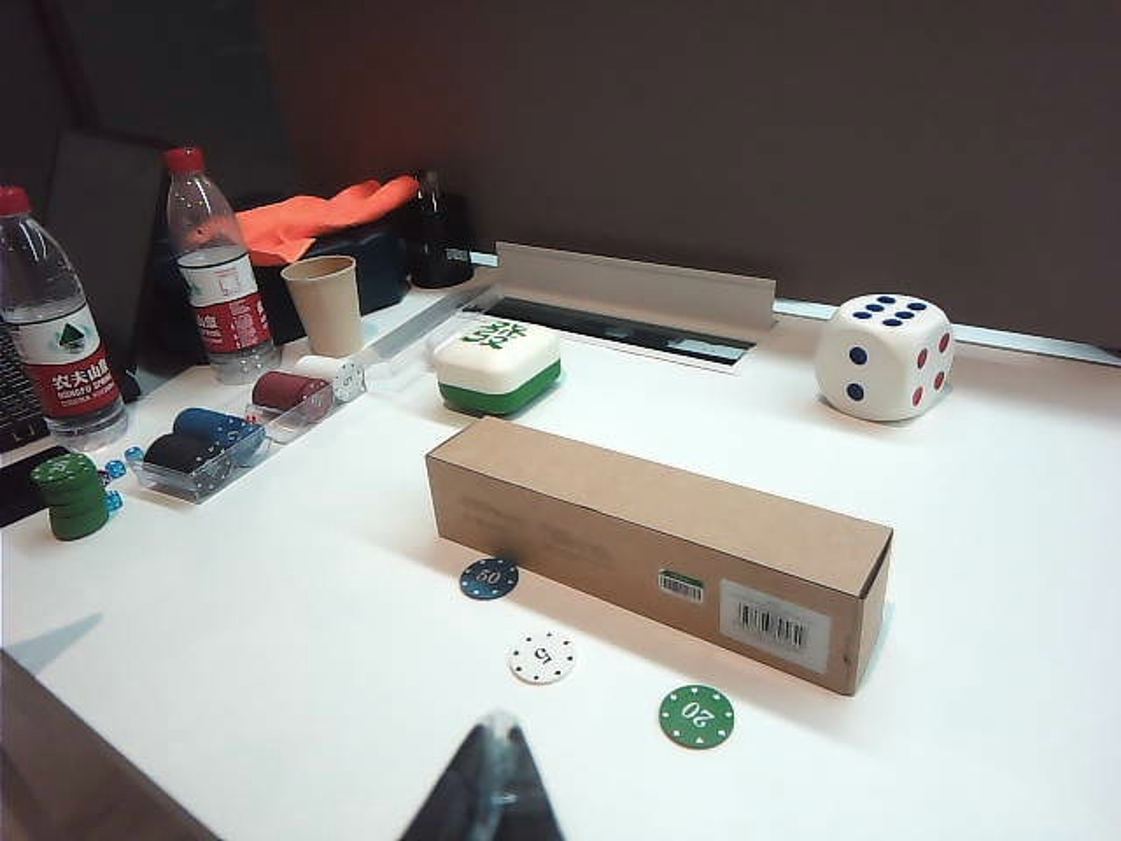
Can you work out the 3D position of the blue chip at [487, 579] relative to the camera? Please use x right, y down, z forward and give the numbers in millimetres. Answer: (-54, 105, 520)
